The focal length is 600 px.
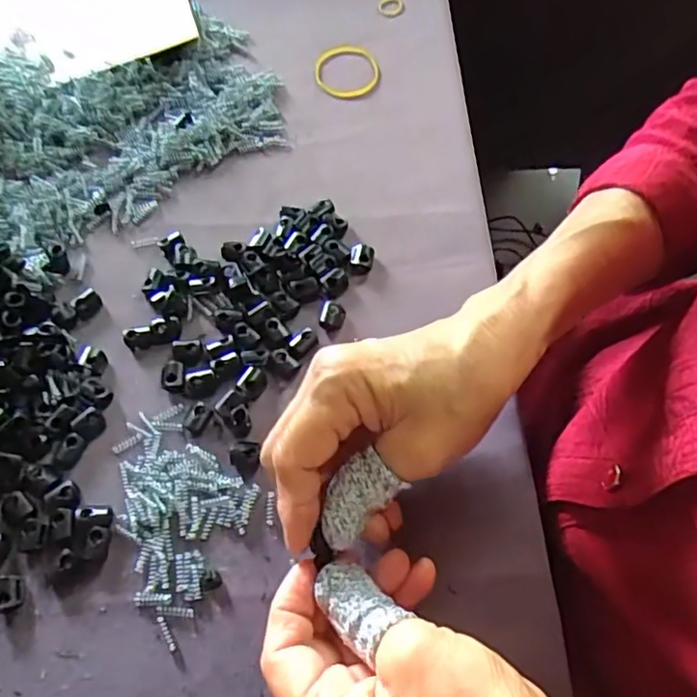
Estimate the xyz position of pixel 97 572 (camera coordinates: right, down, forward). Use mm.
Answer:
(-113, 101, 272)

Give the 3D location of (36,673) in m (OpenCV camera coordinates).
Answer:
(-0.132, 0.137, 0.255)

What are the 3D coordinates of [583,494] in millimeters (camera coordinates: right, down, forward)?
(109, 68, 275)

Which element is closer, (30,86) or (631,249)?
(631,249)

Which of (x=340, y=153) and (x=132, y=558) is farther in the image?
(x=340, y=153)

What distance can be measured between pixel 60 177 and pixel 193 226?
0.095 meters

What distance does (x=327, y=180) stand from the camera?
38.7 cm

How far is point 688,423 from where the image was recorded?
23.9 cm

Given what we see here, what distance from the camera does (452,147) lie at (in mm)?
386

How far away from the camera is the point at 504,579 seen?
26.2 cm

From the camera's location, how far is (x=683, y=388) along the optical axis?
9.79 inches

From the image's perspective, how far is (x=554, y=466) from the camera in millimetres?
295

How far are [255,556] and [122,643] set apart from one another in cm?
6.5

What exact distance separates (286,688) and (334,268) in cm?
21.3

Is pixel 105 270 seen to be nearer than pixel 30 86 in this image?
Yes

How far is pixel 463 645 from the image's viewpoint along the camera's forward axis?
0.200 m

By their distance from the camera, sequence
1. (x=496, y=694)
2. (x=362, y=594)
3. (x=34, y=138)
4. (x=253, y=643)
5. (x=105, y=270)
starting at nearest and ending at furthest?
(x=496, y=694) → (x=362, y=594) → (x=253, y=643) → (x=105, y=270) → (x=34, y=138)

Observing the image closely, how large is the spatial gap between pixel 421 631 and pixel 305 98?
34.9 cm

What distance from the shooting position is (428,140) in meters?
0.400

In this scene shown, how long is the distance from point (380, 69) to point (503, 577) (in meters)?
0.338

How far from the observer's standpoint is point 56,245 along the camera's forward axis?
350 millimetres

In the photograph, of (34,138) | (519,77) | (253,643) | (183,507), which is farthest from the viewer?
(519,77)

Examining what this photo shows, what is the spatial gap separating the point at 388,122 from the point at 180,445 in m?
0.254
